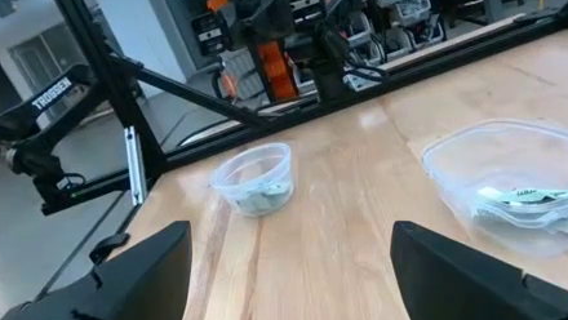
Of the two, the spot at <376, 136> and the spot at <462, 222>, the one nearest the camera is the spot at <462, 222>.
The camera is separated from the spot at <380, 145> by 0.552m.
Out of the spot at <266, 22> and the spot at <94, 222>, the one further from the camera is the spot at <94, 222>.
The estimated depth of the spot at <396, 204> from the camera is 0.419m.
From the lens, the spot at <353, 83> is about 0.739m away.
